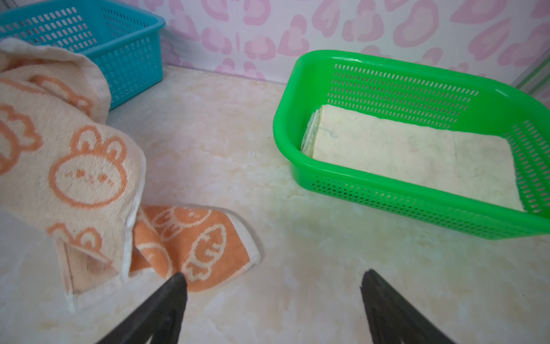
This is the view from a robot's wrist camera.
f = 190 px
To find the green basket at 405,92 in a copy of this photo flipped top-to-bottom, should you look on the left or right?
right
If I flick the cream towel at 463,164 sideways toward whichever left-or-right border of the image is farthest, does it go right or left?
left
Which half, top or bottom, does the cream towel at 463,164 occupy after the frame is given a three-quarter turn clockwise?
top
